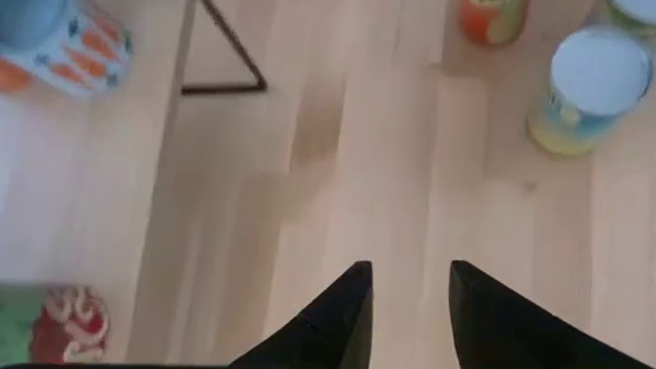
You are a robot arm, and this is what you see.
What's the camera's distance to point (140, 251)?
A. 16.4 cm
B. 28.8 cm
B.

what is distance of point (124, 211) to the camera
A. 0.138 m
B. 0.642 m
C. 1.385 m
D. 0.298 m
D.

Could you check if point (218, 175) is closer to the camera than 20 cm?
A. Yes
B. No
B.

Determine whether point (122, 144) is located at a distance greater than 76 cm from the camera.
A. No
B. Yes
A.

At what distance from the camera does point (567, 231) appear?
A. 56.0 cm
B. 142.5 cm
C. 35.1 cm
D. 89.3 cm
C.

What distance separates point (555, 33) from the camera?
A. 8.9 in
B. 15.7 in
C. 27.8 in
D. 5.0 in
B.

